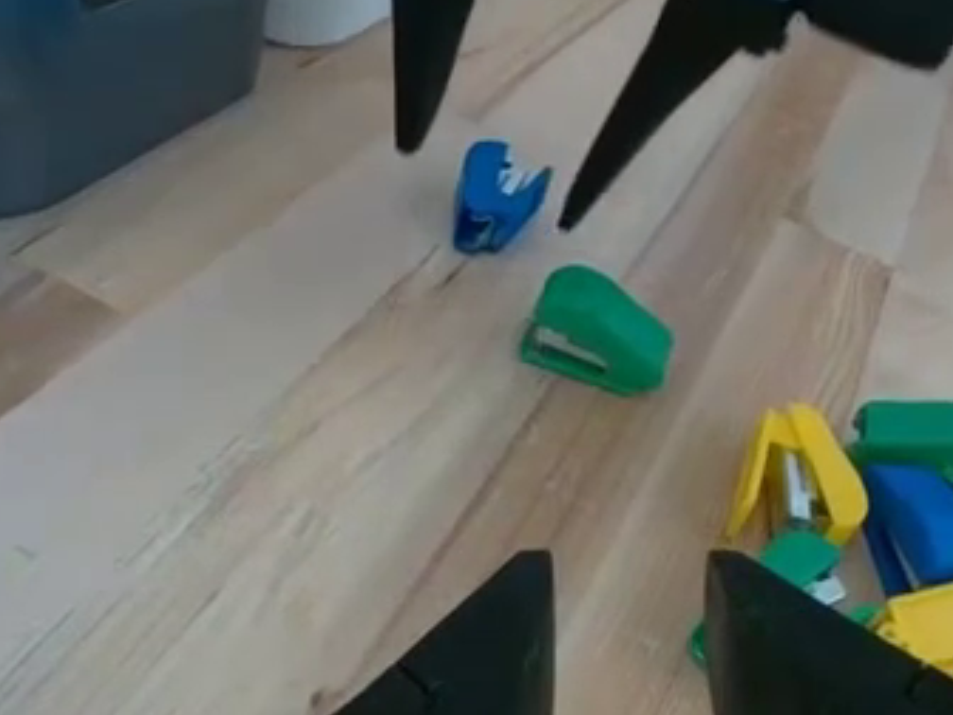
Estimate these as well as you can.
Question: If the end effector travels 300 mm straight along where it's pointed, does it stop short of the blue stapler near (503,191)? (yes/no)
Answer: no

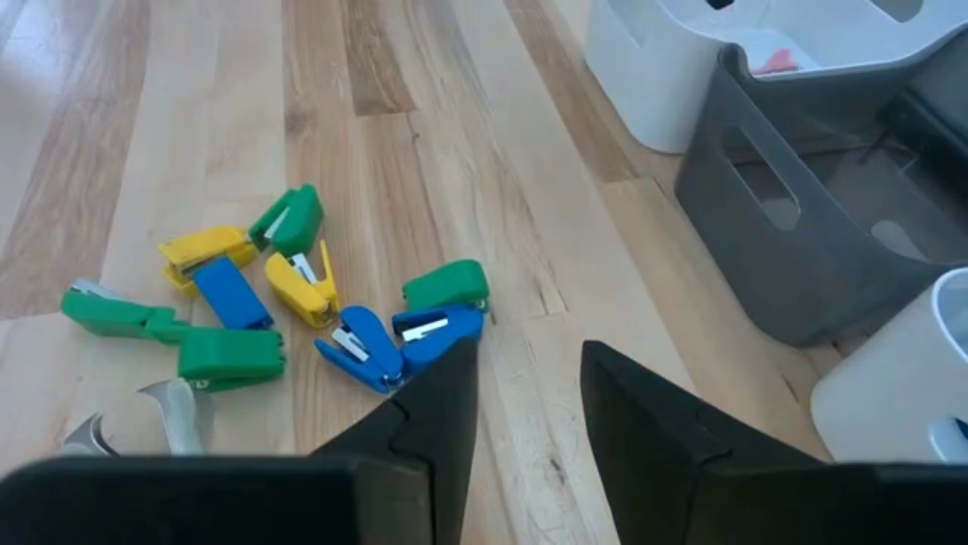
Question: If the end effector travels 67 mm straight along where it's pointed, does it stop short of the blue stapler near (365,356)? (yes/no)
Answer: yes

